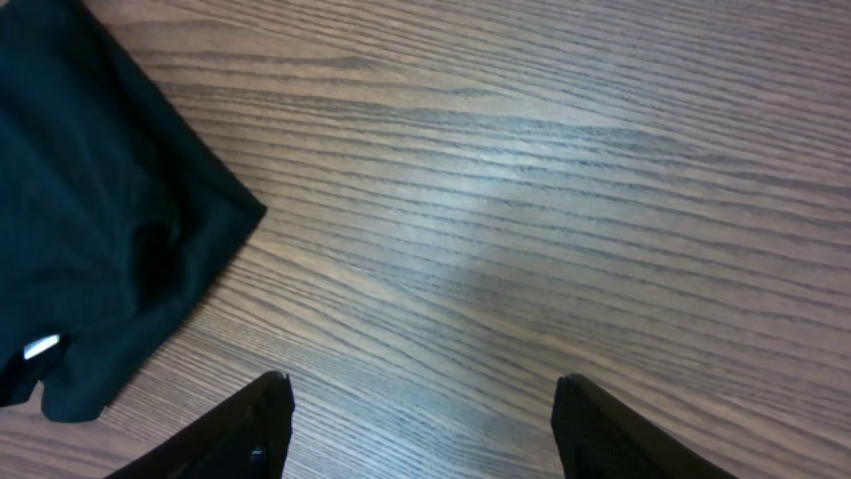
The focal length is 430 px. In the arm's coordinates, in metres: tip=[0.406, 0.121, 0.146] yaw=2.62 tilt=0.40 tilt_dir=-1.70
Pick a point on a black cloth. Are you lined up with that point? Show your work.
Black cloth: at (130, 217)
Where the gripper would land: (466, 283)
Error right in the image ≈ -0.195 m
Error up in the image ≈ 0.036 m
Image right, in the arm's axes = (cos(yaw), sin(yaw)) = (cos(2.62), sin(2.62)) = (-0.867, 0.498)
Image up, in the arm's axes = (-sin(yaw), cos(yaw)) = (-0.498, -0.867)
Move = error right × image right + error up × image up = -0.195 × (-0.867, 0.498) + 0.036 × (-0.498, -0.867) = (0.151, -0.128) m
Target = tip + move = (0.406, 0.121) + (0.151, -0.128) = (0.557, -0.007) m
Length of the move = √(0.151² + (-0.128)²) = 0.198 m
Lined up (within 0.02 m)? 0.198 ≥ 0.02, so no
